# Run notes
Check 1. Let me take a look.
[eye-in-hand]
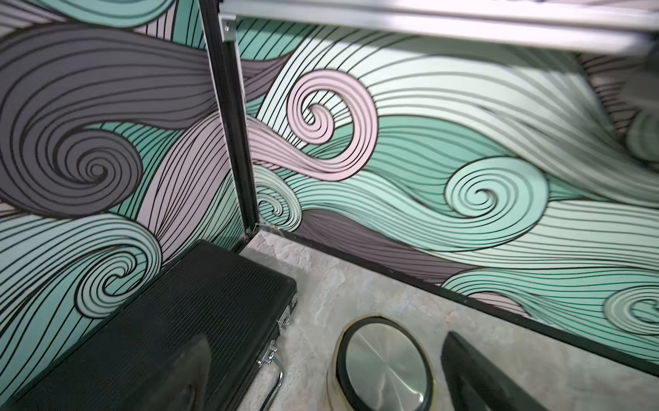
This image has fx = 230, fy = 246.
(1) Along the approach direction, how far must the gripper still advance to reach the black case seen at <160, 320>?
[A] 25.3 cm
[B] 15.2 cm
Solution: B
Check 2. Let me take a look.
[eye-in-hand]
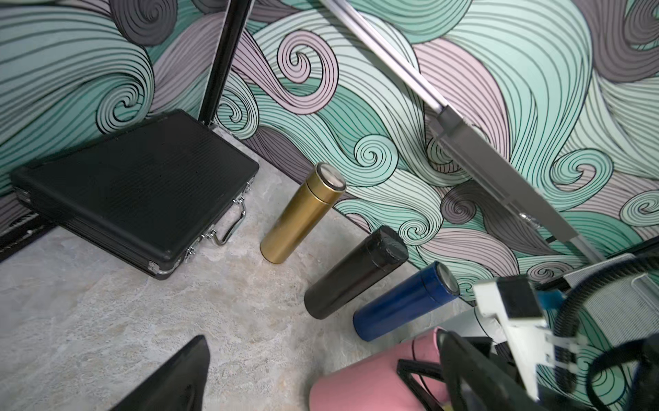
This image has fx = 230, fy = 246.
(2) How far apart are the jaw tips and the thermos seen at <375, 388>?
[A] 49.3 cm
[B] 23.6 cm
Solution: B
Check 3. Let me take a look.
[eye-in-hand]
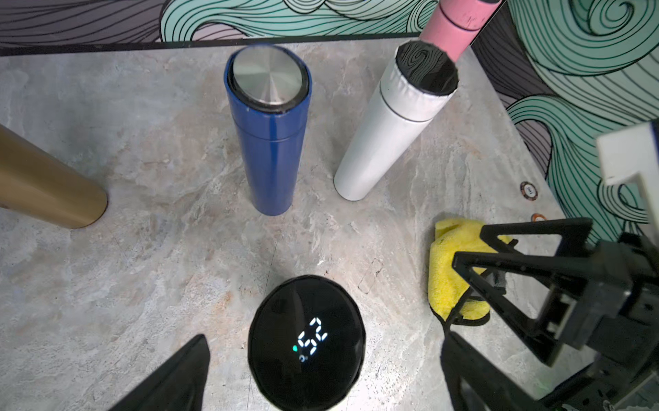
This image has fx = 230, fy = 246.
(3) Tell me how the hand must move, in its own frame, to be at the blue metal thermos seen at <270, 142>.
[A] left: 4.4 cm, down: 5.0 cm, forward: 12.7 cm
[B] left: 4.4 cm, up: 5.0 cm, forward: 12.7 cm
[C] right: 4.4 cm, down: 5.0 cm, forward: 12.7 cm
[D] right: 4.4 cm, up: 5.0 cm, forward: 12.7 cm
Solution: B
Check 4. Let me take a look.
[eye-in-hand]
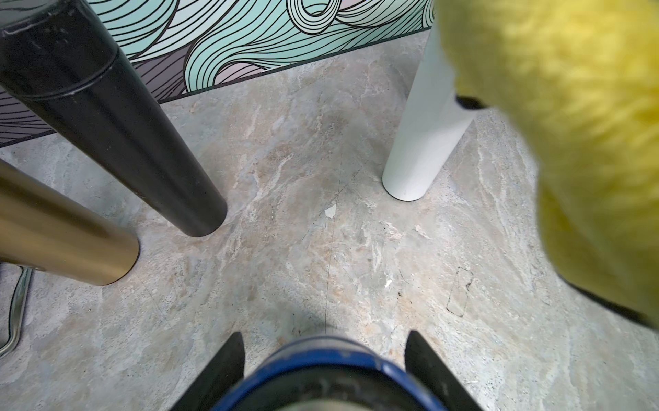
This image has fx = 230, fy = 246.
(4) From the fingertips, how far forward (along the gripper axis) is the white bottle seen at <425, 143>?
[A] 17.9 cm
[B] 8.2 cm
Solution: A
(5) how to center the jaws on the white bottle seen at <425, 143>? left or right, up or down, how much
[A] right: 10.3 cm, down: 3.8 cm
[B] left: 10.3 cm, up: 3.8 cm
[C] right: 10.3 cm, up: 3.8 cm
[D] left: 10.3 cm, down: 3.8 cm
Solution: C
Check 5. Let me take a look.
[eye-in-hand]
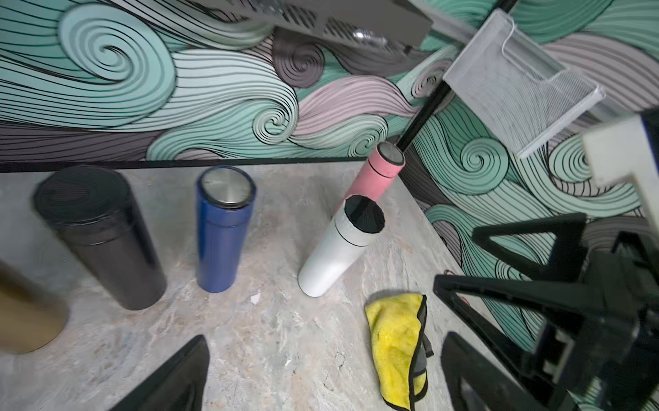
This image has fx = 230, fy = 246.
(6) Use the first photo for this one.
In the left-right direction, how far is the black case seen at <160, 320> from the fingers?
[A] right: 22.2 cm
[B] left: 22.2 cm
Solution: B
